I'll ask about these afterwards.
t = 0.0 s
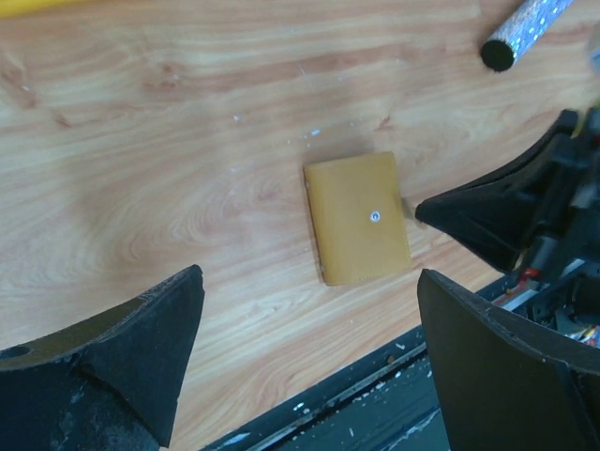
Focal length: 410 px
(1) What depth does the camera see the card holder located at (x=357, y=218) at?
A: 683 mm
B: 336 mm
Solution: B
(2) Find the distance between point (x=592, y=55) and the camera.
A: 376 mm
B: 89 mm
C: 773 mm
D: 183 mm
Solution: D
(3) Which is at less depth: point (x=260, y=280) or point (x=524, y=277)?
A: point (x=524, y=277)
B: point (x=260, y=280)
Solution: A
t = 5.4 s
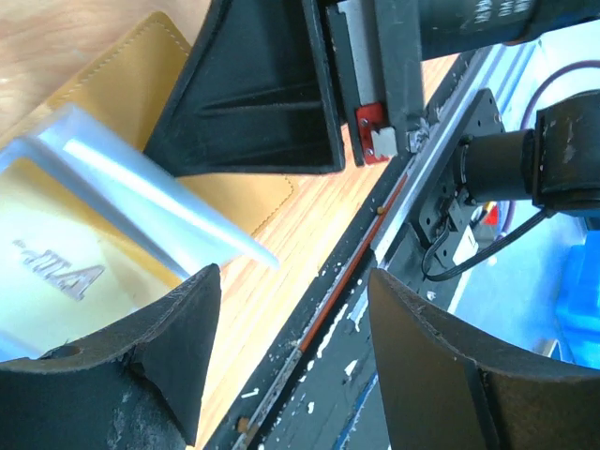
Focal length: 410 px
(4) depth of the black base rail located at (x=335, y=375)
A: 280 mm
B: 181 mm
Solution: A
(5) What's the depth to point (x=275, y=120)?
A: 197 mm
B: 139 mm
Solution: B
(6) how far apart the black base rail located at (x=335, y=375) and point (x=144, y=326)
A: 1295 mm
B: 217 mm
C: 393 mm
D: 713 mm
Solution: B
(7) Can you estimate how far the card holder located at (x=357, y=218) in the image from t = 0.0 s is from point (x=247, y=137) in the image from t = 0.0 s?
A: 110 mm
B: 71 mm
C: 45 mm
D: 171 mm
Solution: A
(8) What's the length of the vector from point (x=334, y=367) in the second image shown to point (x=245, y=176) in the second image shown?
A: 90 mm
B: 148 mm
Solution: B
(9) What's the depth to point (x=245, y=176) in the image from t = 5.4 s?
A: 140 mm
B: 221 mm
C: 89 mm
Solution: B
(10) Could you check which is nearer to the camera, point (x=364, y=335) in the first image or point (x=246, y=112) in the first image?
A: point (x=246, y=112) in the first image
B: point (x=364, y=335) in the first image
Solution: A
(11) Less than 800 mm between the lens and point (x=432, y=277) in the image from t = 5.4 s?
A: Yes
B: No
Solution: A
